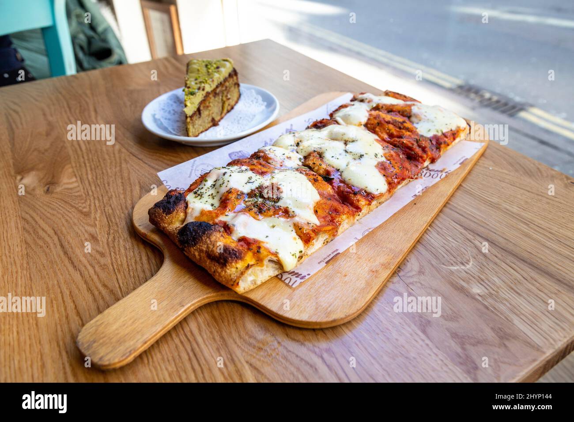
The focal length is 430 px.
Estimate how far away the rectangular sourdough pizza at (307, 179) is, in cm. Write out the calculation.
Edge pixels: (184, 253), (456, 115)
Actual size ≈ 25.4 cm
Size in pixels = √((456 − 184)² + (253 − 115)²) = 305 px
Depth = focal length × actual size ÷ size in pixels = 430 × 25.4 ÷ 305 = 35.8 cm
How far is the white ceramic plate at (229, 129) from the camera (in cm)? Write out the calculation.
Edge pixels: (141, 121), (278, 111)
Actual size ≈ 16.2 cm
Size in pixels = √((278 − 141)² + (121 − 111)²) = 137 px
Depth = focal length × actual size ÷ size in pixels = 430 × 16.2 ÷ 137 = 50.8 cm
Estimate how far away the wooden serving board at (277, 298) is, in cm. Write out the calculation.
Edge pixels: (77, 344), (486, 143)
Actual size ≈ 31.8 cm
Size in pixels = √((486 − 77)² + (344 − 143)²) = 456 px
Depth = focal length × actual size ÷ size in pixels = 430 × 31.8 ÷ 456 = 30.0 cm
